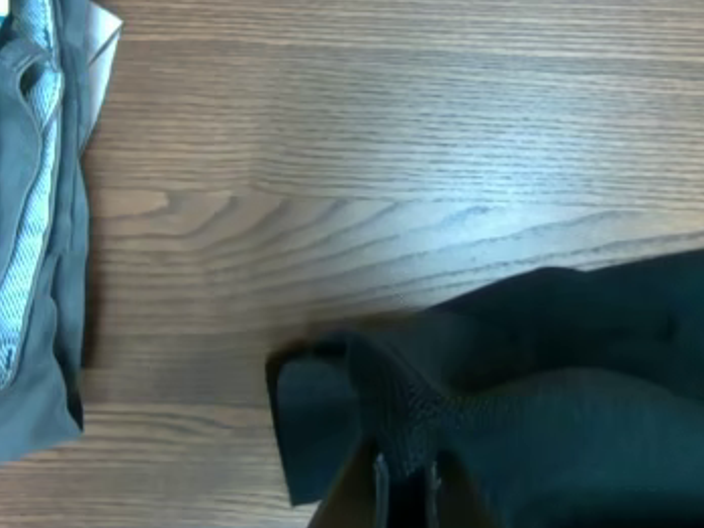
Prompt: How far is pixel (203, 13) from me, looking through this camera?
Response: 386 mm

Prompt: Is pixel (108, 41) or pixel (33, 160) the nearer one?
Response: pixel (33, 160)

Prompt: depth from camera for pixel (211, 429)
Response: 392 mm

Prompt: How far are pixel (259, 106) and pixel (211, 429) from each other?
Response: 190 mm

Prompt: From where this photo was taken, how far away is pixel (51, 257)?
Response: 340 mm

